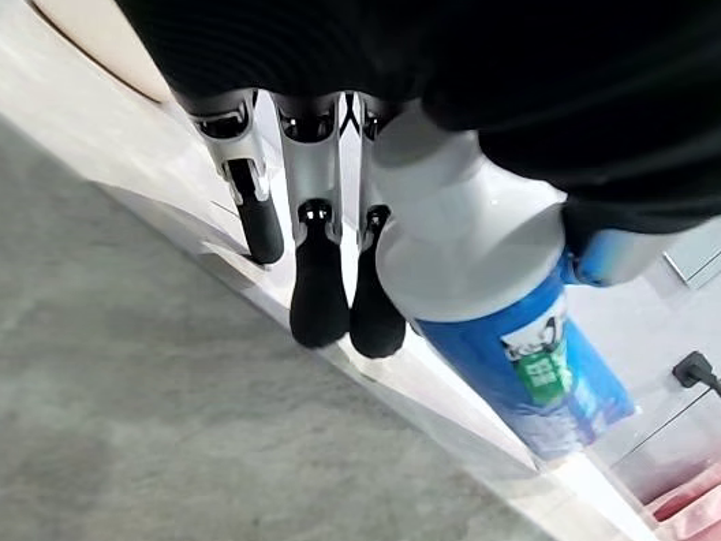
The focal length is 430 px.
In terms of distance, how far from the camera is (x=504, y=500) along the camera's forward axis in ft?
0.499

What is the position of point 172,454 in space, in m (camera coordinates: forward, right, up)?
(0.126, -0.056, -0.055)

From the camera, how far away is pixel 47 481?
0.122m

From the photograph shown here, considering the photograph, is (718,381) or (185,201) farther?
(718,381)

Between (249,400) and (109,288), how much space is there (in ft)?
0.159

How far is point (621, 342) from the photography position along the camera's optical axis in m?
0.726

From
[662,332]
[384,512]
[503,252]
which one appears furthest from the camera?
[662,332]

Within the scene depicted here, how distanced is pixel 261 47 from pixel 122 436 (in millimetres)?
113

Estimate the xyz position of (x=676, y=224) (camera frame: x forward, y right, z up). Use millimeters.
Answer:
(67, 49, 7)

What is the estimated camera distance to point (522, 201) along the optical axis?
0.086m

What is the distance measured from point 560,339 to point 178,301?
110 mm

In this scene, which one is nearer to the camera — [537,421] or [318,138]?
[318,138]

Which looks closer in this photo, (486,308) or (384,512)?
(486,308)

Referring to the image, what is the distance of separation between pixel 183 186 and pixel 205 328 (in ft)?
0.234

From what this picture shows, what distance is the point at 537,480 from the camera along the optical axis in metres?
0.177

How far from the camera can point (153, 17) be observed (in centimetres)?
6.5

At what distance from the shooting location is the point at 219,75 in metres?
0.080

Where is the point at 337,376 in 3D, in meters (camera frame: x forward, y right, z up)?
(0.126, -0.007, -0.032)

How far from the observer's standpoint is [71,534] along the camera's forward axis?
12.7cm

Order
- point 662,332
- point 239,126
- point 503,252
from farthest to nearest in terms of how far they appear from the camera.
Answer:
point 662,332
point 239,126
point 503,252

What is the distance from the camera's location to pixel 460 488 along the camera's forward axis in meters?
0.145

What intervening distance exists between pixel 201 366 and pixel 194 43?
3.26 inches

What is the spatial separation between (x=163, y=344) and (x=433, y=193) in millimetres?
84
